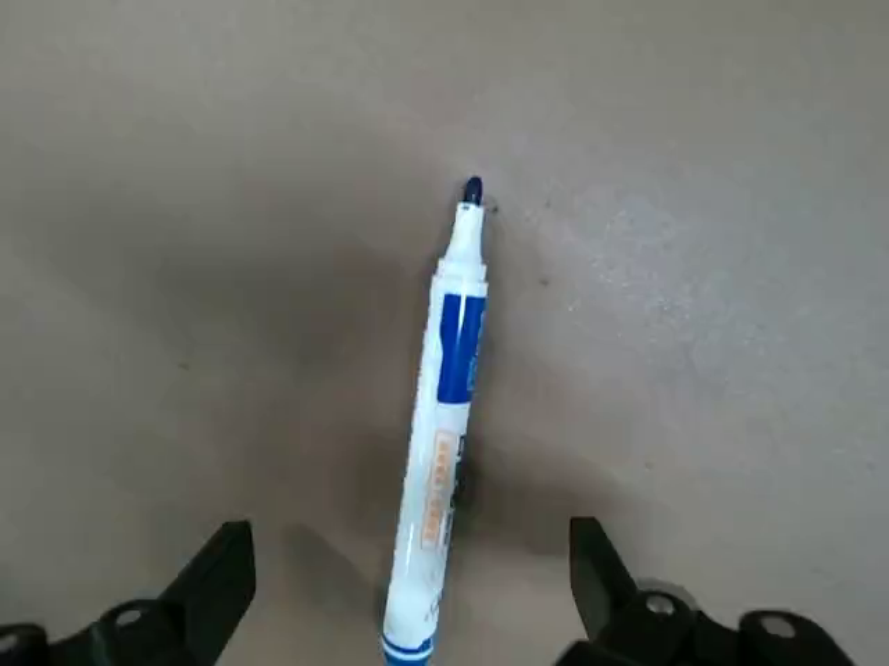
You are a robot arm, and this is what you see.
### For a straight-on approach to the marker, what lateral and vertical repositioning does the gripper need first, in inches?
0.3 in right; 1.5 in up

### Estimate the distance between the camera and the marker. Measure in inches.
5.5 in

